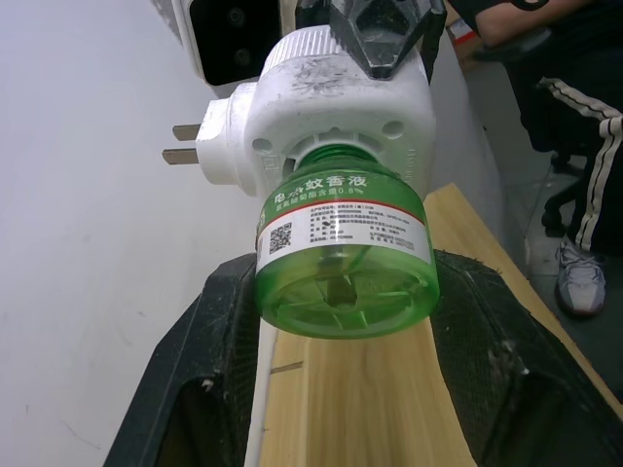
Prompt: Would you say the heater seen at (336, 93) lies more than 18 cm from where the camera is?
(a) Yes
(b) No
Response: (b)

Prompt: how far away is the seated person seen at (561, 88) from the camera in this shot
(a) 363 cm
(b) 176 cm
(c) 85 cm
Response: (c)

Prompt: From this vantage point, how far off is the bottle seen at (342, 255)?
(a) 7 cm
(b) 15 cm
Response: (a)

